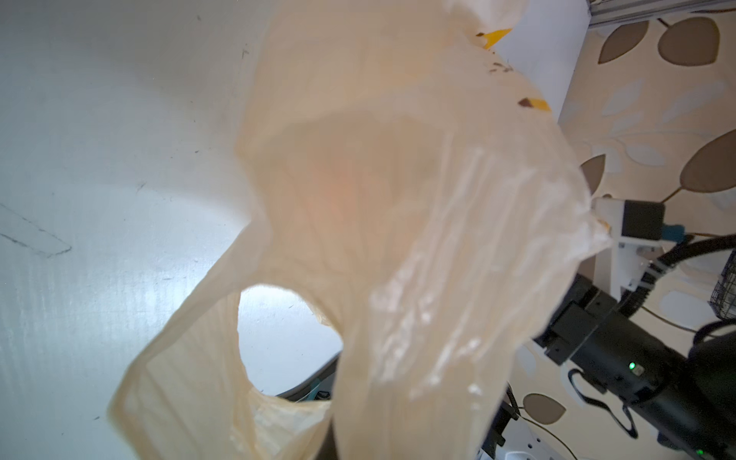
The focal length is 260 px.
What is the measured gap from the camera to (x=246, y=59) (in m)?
0.178

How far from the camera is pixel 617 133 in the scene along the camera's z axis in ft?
1.830

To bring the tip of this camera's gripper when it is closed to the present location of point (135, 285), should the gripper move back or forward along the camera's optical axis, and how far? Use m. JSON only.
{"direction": "forward", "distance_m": 0.081}

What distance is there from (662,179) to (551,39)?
349 millimetres

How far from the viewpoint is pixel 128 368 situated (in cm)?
18.3

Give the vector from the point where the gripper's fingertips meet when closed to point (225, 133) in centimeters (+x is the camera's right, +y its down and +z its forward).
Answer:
(-10.1, -11.4, 8.8)

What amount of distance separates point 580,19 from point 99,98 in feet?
2.461

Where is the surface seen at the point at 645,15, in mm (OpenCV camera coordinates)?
(564, -402, 518)

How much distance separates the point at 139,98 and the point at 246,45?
73 millimetres

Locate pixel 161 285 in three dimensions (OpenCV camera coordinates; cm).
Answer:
(-14.9, 3.9, 18.6)

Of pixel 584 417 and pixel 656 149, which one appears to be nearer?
pixel 656 149

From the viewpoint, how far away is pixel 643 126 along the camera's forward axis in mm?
530

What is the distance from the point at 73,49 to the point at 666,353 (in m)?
0.446

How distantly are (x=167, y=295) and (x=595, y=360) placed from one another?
345mm

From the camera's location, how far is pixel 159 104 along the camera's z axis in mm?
157

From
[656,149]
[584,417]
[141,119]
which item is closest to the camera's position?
[141,119]

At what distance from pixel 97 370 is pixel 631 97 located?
2.956ft

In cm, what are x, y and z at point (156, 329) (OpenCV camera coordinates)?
(-15.8, 7.1, 19.2)

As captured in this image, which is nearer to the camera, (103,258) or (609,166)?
(103,258)

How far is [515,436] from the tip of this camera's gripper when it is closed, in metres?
0.493

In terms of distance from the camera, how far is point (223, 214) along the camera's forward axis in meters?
0.198

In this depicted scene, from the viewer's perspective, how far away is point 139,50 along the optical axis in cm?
14.6

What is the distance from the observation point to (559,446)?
0.646 m

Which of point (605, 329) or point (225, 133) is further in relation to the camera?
point (605, 329)

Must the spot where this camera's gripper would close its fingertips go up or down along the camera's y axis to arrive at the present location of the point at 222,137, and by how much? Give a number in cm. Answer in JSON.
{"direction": "up", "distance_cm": 11.1}

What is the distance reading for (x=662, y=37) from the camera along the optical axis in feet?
1.670

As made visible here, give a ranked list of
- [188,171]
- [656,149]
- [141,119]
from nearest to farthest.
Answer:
[141,119], [188,171], [656,149]
